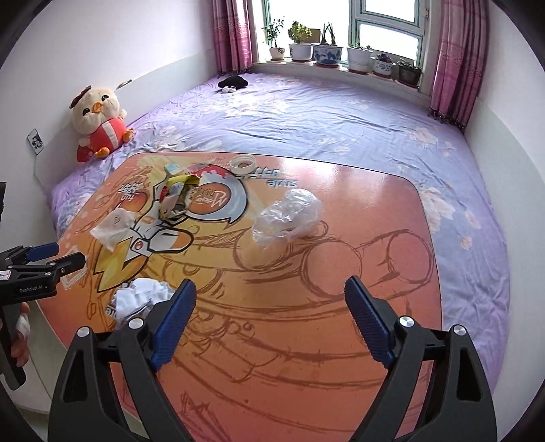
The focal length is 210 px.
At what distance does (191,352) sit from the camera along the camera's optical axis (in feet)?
0.47

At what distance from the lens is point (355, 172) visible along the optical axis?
0.934 feet

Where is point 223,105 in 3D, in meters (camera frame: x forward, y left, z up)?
(1.143, 0.309, 0.748)

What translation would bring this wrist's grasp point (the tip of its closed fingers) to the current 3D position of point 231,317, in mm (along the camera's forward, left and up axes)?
(37, 37, -44)

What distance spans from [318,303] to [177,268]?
0.14 meters

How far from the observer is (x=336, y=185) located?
0.27 metres

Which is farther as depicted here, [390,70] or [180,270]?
[390,70]

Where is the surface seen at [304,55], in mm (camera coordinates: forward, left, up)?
(1267, -256, 1363)

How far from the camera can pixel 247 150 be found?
767 millimetres

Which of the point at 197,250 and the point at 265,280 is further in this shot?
the point at 197,250

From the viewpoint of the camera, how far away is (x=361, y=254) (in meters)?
0.20

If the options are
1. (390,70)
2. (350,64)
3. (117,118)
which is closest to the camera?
(117,118)

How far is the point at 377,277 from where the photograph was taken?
18.0 centimetres

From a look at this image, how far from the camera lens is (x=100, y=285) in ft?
0.60

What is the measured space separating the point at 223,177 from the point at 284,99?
1.11 metres

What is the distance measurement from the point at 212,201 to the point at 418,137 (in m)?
1.12

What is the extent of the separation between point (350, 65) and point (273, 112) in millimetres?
832

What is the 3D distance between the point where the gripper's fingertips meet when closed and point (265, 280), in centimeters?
6.2

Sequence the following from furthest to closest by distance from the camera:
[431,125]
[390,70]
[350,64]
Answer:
[350,64] → [390,70] → [431,125]

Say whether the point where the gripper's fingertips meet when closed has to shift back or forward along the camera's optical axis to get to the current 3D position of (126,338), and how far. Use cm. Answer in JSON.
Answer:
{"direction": "back", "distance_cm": 7.4}

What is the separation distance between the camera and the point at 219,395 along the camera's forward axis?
121 millimetres

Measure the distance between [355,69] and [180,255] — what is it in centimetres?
167.4

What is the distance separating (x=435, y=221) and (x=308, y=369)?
2.050ft

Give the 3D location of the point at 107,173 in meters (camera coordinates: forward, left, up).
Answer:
(0.764, 0.805, 0.247)

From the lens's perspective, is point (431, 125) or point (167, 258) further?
point (431, 125)

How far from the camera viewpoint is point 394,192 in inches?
10.02

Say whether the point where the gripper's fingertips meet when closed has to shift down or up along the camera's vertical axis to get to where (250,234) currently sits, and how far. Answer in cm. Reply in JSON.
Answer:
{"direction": "up", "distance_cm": 2.5}
